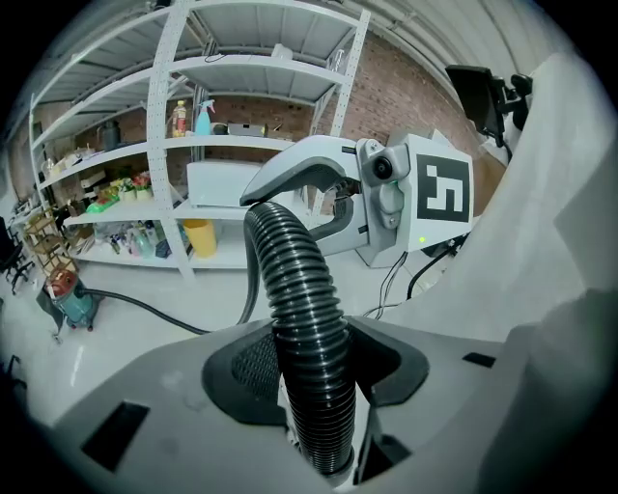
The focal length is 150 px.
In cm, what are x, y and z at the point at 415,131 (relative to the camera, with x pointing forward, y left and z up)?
(95.4, -93.1, 103.5)

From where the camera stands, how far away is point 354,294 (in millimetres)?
1316

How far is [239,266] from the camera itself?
1067 mm

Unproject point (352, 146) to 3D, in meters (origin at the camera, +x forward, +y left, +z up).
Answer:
(0.112, -0.036, 0.088)

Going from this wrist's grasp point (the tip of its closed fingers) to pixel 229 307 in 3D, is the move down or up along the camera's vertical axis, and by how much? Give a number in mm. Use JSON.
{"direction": "down", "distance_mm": 401}

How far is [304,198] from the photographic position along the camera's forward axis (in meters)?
1.25

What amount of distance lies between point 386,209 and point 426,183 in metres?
0.04

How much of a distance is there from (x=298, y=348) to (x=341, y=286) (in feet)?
4.44

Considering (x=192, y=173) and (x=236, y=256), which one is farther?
(x=236, y=256)

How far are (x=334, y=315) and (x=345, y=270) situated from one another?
148.5cm

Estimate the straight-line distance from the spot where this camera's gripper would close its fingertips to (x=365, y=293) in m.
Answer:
1.40

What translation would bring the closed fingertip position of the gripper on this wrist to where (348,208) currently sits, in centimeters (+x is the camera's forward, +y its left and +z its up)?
(1.9, -2.4, 8.7)

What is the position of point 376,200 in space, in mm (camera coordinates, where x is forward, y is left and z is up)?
(119, -55, 40)

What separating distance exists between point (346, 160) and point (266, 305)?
1.14 m

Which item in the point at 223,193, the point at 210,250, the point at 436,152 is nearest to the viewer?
the point at 436,152

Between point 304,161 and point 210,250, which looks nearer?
point 304,161

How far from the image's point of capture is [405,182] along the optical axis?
9.9 cm

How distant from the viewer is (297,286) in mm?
86

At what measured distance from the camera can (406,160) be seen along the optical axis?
0.09 meters

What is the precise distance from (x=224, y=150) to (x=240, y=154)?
6.19 inches

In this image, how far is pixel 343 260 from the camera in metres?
1.63

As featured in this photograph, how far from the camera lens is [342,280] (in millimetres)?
1414

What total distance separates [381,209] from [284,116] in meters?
1.45

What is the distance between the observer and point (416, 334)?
6.5cm

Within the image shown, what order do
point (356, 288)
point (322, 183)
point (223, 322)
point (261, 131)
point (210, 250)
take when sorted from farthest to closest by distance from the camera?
point (356, 288)
point (210, 250)
point (223, 322)
point (261, 131)
point (322, 183)

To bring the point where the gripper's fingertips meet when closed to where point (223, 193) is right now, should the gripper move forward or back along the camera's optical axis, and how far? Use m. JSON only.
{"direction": "forward", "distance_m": 0.635}

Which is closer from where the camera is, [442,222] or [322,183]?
[442,222]
